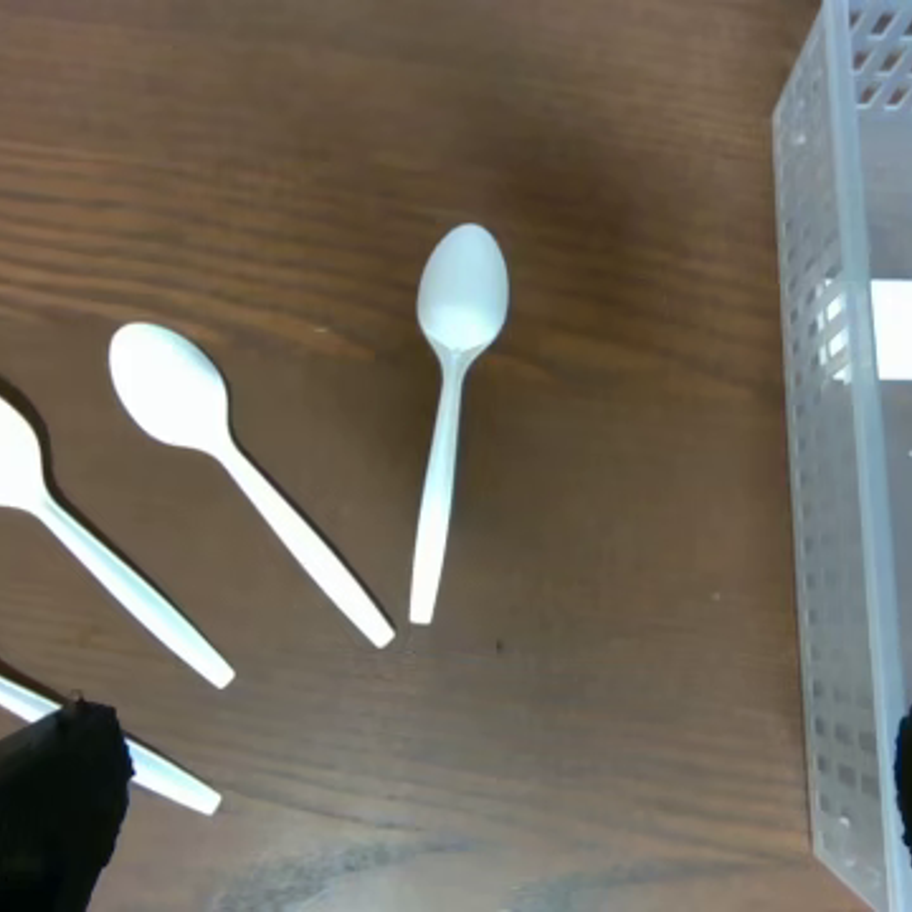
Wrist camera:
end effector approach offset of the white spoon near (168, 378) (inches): 9
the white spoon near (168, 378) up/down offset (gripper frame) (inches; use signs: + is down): 2
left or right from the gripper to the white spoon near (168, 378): left
